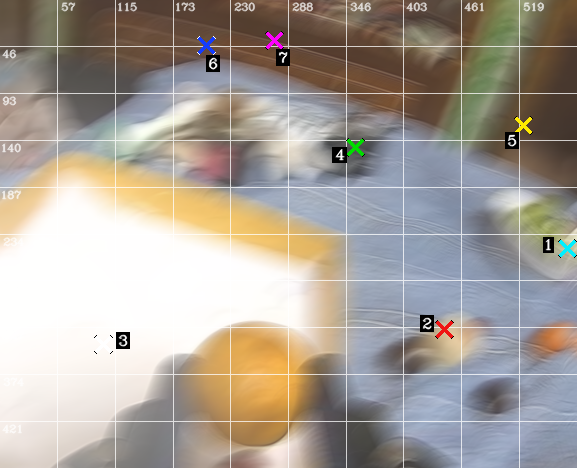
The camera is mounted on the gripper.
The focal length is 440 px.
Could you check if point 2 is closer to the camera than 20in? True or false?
True.

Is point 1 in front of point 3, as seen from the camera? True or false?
False.

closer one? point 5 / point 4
Point 4.

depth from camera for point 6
46.1in.

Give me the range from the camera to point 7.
45.6in.

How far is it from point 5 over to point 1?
37.2in.

